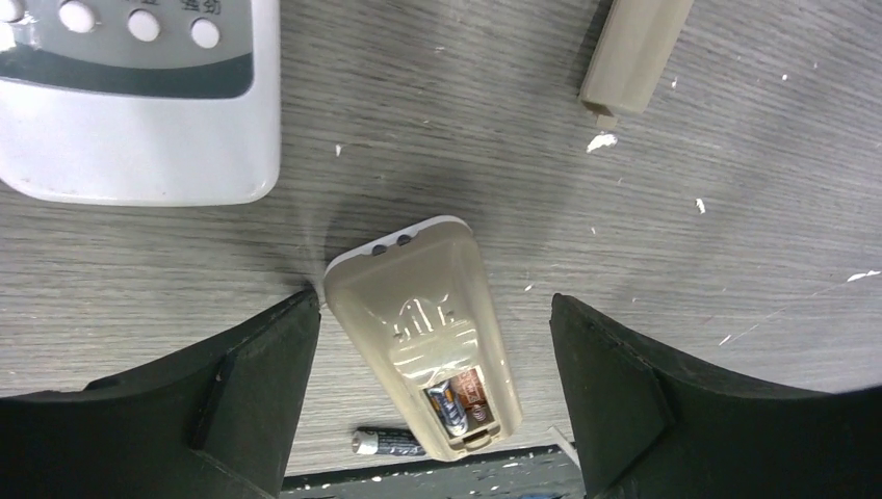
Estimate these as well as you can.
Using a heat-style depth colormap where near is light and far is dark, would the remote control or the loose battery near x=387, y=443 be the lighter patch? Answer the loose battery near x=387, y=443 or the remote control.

the remote control

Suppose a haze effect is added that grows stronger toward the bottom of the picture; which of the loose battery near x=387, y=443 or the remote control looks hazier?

the loose battery

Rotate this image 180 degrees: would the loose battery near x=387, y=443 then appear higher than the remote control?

yes

